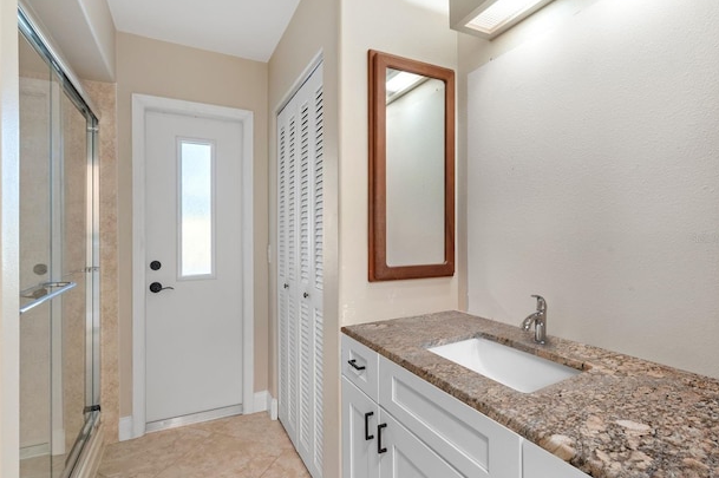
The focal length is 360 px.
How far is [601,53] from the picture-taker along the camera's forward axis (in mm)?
1168

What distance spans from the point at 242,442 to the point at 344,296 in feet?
4.71

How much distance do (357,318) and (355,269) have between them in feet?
0.66

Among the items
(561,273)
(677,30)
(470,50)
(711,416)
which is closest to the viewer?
(711,416)

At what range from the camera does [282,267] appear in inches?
92.9

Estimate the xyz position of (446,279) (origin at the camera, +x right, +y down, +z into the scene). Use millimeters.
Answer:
(408, 188, 1688)

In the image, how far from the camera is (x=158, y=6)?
6.51ft

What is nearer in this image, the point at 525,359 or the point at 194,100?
the point at 525,359

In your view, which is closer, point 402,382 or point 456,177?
point 402,382

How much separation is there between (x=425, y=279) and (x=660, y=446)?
1034mm

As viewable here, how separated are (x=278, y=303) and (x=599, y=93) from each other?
2.07m

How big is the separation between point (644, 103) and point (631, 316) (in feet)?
2.09

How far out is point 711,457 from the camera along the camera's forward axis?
60cm

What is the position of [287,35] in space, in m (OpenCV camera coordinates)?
(-0.44, -1.23, 2.17)

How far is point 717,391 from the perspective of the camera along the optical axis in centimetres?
86

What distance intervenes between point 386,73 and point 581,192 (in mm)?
883

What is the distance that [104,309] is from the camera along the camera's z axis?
2.20 m

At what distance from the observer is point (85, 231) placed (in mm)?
2027

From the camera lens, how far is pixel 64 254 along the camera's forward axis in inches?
67.5

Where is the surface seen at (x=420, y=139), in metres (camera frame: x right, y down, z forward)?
(0.28, -0.45, 1.64)

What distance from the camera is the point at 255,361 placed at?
8.65ft

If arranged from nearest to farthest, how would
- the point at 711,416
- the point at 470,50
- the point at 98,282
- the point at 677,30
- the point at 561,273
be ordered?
the point at 711,416
the point at 677,30
the point at 561,273
the point at 470,50
the point at 98,282

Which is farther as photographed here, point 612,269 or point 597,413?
point 612,269
